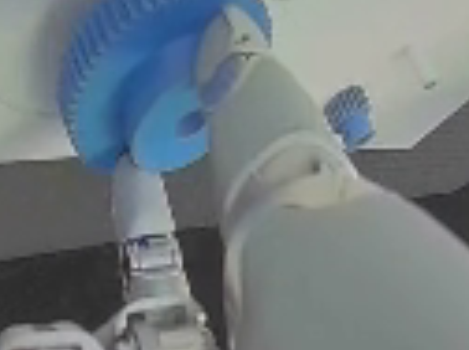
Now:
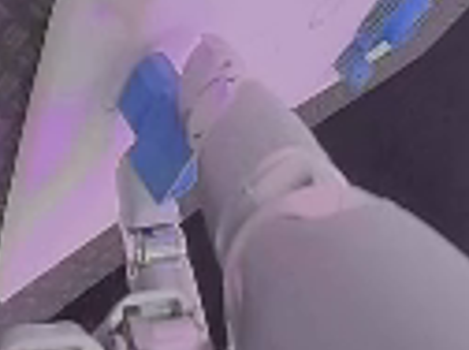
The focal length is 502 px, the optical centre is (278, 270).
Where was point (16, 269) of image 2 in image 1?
out of view
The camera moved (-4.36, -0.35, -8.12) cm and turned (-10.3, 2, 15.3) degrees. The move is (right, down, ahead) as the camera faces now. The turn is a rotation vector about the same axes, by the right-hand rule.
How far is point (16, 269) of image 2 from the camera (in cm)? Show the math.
Match in image 1: out of view, so can't triangulate
Depth ≈ 15.8 cm
